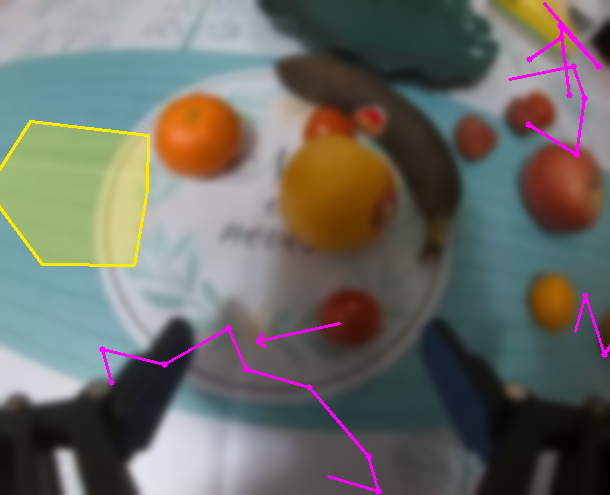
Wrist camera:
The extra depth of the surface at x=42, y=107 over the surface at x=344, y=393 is 1.0 inches.
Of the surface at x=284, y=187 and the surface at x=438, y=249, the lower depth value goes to the surface at x=284, y=187.
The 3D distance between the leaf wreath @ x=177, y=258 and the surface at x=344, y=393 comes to 4.2 inches.
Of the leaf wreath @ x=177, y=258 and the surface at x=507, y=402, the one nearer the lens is the surface at x=507, y=402.
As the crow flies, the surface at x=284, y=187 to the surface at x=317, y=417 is 4.3 inches.
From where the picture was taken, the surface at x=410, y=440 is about 5.6 inches away.
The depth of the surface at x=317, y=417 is 5.5 inches.
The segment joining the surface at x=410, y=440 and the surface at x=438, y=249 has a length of 4.1 inches.
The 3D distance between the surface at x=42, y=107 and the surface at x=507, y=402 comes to 12.1 inches.
